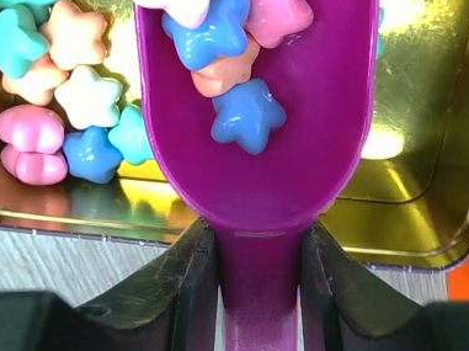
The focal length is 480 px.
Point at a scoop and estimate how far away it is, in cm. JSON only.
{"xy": [264, 198], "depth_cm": 12.9}
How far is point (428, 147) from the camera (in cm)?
23.6
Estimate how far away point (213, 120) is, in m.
0.14
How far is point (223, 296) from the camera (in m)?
0.13
